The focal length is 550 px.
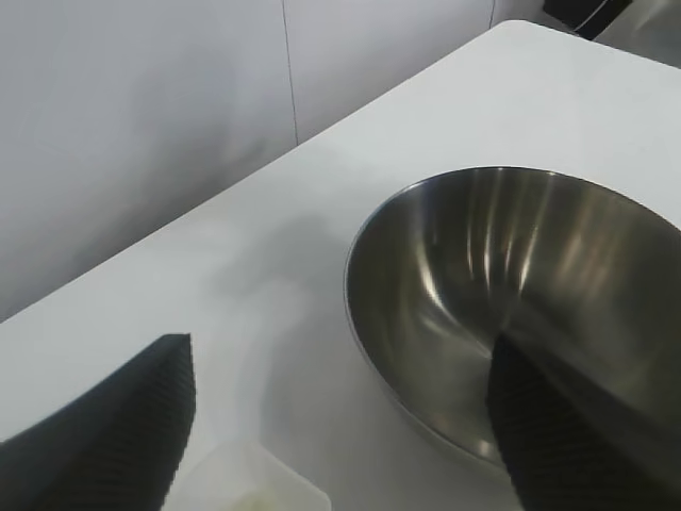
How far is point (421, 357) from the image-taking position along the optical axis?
367mm

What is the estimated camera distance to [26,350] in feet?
1.292

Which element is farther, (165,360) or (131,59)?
(131,59)

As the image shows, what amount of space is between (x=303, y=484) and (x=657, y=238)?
0.252 metres

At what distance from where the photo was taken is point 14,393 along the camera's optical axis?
0.368 metres

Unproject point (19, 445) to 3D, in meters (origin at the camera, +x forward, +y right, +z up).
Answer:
(0.077, -0.045, -0.028)

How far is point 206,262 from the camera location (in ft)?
1.486

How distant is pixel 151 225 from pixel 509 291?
34.6 centimetres

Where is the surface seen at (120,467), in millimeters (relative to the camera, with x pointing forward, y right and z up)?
(87, -35, -35)

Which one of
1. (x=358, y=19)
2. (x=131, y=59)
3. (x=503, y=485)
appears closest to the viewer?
(x=503, y=485)

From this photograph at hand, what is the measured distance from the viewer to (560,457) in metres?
0.090

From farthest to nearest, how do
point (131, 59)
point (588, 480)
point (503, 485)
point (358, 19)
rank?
point (358, 19) → point (131, 59) → point (503, 485) → point (588, 480)

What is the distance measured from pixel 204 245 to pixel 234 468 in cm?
19.5

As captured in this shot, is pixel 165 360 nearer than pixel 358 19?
Yes

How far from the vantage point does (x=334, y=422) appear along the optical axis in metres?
0.350

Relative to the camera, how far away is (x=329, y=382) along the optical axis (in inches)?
14.52

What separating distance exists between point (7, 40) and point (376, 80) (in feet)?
1.365

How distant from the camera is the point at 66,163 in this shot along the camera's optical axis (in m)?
0.447

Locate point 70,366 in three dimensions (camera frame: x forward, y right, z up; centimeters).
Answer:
(38.0, -19.0, -8.6)

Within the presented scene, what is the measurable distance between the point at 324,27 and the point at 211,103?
153 mm

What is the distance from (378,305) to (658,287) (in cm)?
16.4

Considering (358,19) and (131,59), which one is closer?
(131,59)

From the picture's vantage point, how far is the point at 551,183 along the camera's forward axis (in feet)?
1.171
